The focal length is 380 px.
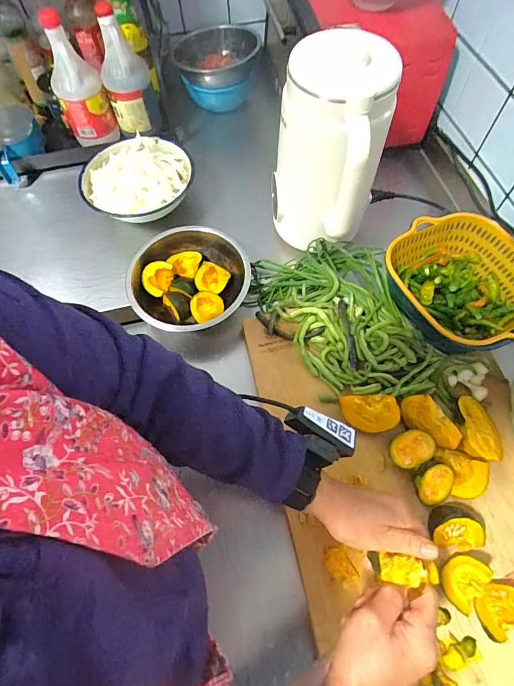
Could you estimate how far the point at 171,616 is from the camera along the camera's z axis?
7.95 inches

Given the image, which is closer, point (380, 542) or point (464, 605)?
point (380, 542)

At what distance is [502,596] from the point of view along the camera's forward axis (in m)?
0.403

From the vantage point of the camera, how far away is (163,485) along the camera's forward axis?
0.770ft

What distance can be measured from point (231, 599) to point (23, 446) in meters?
0.453

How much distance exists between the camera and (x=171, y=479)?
25.2 centimetres

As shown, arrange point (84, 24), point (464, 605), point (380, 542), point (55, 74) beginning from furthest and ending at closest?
point (84, 24) → point (55, 74) → point (464, 605) → point (380, 542)

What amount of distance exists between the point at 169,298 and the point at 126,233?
182 millimetres

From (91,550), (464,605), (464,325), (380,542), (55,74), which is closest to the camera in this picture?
(91,550)

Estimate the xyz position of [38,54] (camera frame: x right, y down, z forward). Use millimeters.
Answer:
(-444, -585, 763)

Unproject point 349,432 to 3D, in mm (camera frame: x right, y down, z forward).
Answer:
(93, 90, 379)

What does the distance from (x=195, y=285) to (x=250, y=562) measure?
1.390ft

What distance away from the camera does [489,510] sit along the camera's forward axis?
0.462 meters

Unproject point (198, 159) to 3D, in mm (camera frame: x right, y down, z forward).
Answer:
(-127, -396, 810)

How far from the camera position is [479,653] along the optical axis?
0.399m

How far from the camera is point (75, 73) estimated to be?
67.2 cm

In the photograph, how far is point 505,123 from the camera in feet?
1.953

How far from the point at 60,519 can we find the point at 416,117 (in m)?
0.845

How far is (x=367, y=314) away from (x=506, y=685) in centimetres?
44.5

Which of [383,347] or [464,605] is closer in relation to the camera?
[464,605]

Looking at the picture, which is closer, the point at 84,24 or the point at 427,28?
the point at 427,28

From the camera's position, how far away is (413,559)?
0.338 metres

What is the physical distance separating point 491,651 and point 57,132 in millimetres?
1104
